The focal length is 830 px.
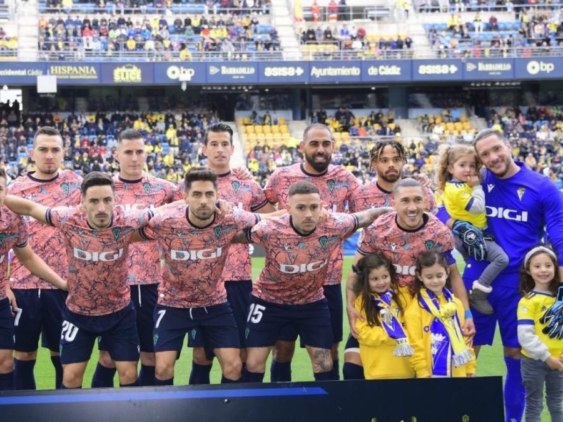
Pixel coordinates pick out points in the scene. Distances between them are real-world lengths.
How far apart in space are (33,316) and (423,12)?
35842 millimetres

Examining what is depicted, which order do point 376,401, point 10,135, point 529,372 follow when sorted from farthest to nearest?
1. point 10,135
2. point 529,372
3. point 376,401

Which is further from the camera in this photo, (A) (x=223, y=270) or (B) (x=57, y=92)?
(B) (x=57, y=92)

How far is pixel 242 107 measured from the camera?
38.2 meters

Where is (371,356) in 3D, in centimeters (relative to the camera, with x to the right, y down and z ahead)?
(67, 107, 619)

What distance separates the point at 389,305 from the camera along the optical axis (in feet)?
20.3

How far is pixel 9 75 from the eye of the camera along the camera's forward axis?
3345cm

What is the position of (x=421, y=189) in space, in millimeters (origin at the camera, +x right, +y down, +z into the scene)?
(1048, -164, 6264)

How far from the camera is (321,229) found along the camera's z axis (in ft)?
21.1

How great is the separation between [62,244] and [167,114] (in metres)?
30.2

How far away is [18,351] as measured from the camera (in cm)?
718

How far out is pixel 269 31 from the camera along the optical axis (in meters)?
38.3

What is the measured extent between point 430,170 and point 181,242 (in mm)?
27856

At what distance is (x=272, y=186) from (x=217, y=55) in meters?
29.4

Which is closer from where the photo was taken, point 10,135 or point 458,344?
point 458,344

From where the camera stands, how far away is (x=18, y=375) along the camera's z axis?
23.6ft

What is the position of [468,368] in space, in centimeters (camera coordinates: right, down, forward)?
(135, 114, 606)

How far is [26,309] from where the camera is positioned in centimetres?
711

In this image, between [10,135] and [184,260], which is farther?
[10,135]

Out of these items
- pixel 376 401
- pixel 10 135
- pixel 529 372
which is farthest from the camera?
pixel 10 135

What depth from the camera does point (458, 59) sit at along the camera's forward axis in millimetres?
36347

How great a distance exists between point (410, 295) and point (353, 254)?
1829 centimetres

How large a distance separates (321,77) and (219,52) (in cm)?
457
